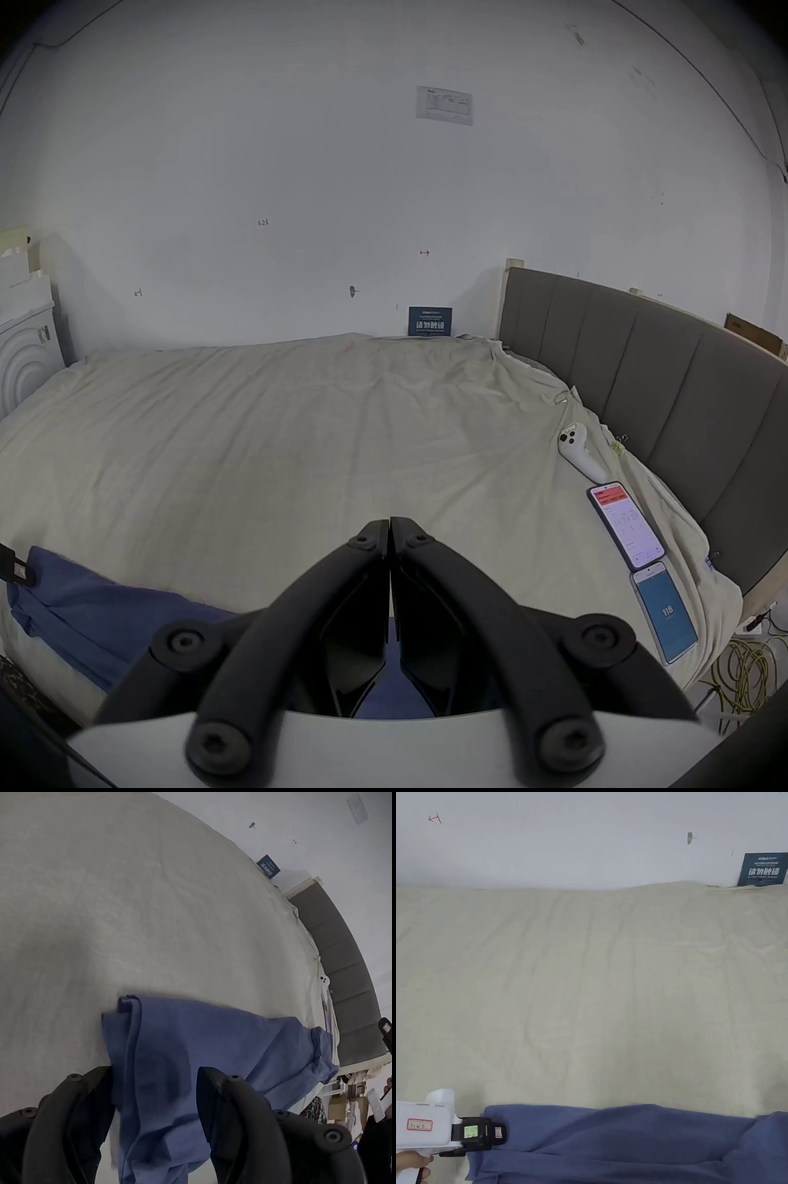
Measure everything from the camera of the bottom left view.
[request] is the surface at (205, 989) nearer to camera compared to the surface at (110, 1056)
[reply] Nope.
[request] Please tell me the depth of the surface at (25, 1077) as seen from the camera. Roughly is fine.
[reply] It's 6 centimetres away.
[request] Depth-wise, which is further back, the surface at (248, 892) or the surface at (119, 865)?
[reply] The surface at (248, 892).
